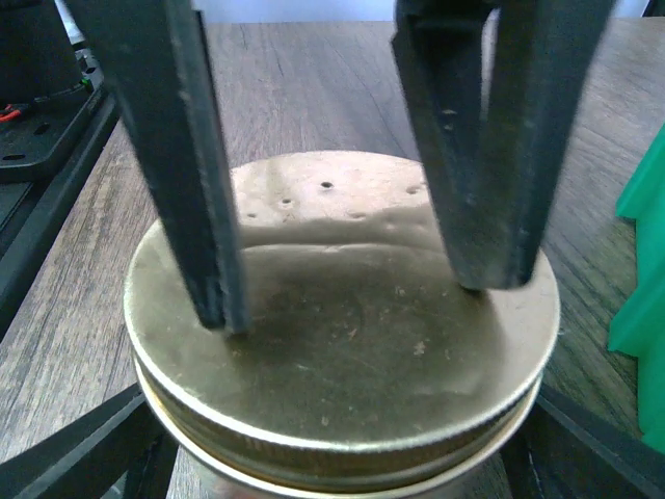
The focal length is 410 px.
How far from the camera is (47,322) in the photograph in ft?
0.489

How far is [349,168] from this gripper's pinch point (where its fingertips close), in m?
0.055

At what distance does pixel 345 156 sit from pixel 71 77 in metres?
0.258

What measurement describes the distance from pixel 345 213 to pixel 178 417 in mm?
50

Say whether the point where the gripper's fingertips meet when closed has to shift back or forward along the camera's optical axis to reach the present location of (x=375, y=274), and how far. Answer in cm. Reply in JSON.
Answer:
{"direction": "back", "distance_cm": 2.0}

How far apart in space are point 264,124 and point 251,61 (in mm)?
139

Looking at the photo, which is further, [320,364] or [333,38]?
[333,38]

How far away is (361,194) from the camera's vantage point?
3.66 inches

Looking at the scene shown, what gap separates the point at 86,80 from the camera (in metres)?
0.281

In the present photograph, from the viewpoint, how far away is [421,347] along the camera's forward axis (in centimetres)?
6.3

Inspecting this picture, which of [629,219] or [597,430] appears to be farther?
[629,219]

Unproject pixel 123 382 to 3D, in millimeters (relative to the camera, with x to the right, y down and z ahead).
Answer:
(-68, 43, 132)

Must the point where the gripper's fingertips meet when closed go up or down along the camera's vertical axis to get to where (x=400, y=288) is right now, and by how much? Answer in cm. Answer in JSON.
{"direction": "up", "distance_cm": 2.7}

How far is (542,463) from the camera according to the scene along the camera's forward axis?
0.250 feet

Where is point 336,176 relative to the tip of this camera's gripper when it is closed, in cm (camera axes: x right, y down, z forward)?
(0.0, -5.2, 0.3)

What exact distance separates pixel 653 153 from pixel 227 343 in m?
0.206

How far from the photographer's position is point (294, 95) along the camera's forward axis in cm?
31.9

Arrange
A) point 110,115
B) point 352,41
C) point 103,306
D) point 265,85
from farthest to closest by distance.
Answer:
point 352,41 > point 265,85 > point 110,115 > point 103,306

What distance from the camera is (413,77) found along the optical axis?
0.276 feet

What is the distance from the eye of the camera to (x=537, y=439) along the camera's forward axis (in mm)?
75

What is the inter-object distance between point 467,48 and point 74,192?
0.692 feet

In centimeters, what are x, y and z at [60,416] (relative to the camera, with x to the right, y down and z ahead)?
(-8.3, 5.1, 12.3)

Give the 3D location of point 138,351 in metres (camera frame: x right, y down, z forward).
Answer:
(-0.030, 0.016, 0.062)

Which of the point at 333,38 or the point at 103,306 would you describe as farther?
the point at 333,38

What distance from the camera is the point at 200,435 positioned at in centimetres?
5.9

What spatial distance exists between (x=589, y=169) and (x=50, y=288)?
0.287m

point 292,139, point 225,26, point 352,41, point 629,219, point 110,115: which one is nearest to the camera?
point 629,219
